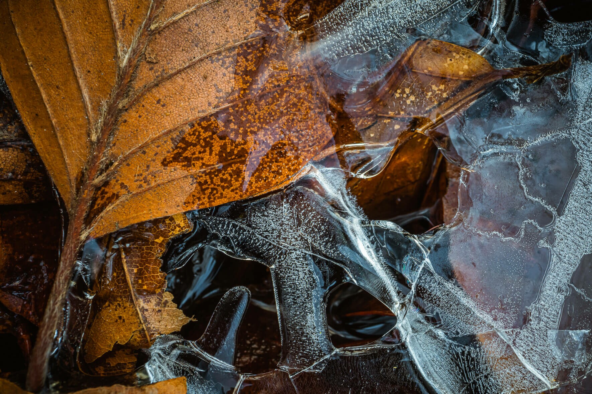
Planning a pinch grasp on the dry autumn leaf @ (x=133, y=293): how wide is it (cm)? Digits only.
1.1

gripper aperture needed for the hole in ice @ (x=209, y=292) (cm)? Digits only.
1.3

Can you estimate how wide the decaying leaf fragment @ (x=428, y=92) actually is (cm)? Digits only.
1.3

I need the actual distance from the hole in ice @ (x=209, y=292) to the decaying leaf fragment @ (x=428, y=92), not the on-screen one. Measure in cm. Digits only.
3.4

